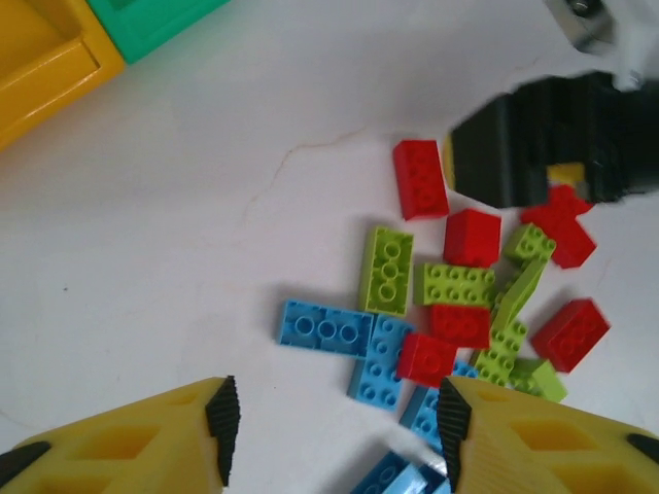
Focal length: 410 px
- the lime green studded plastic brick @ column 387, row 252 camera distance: 0.313 m
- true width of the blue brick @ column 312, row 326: 0.031 m
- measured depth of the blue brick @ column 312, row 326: 0.278 m
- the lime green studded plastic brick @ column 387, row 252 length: 0.063 m
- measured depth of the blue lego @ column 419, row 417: 0.289 m
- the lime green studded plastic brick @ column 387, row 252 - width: 0.035 m
